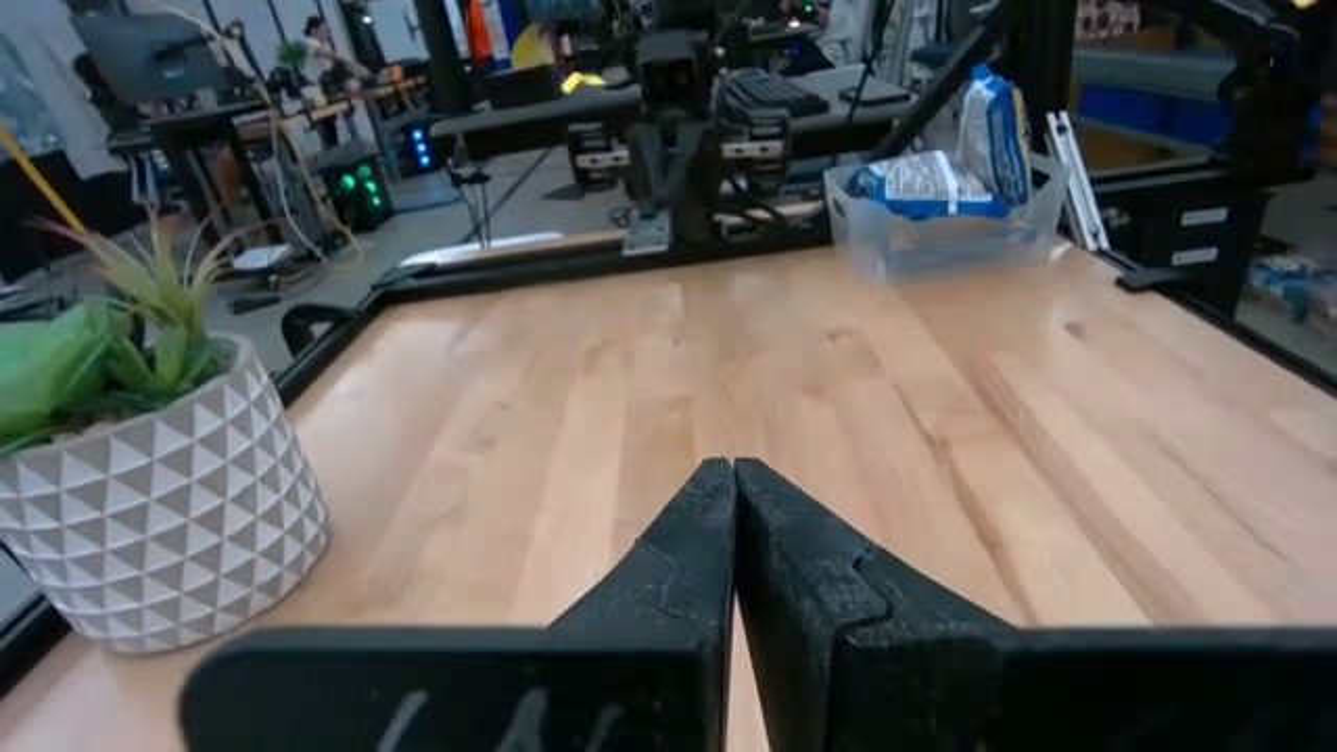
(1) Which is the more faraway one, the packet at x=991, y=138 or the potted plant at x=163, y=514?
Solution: the packet
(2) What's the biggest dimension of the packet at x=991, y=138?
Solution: around 11.0 cm
